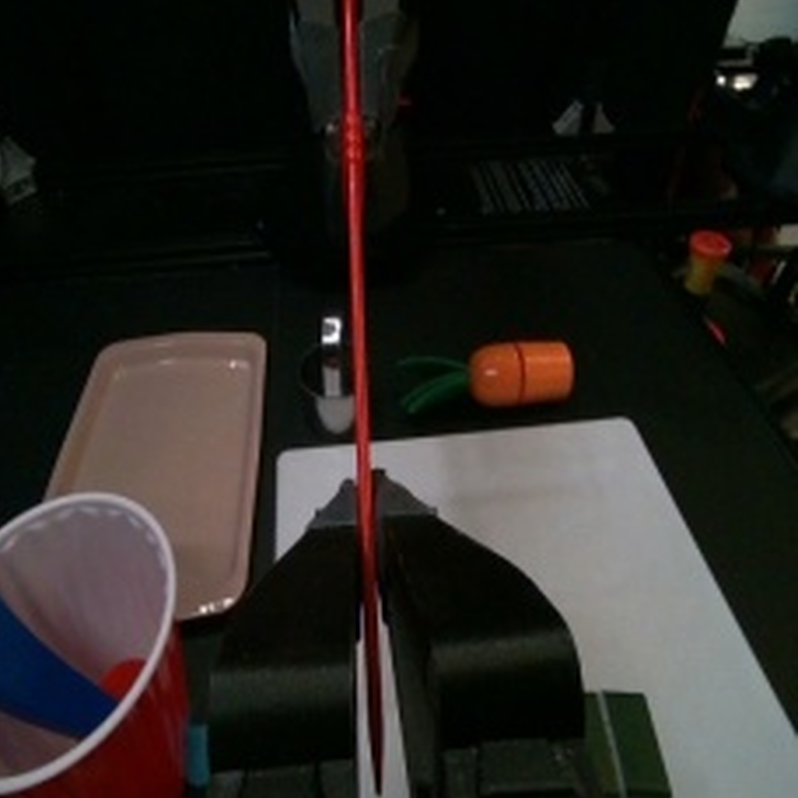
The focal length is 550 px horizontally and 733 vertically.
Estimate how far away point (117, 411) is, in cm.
43.2
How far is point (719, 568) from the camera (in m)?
0.343
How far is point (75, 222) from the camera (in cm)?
61.2
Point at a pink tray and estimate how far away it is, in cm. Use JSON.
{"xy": [166, 425], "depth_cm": 42.2}
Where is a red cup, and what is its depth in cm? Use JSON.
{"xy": [92, 575], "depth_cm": 25.8}
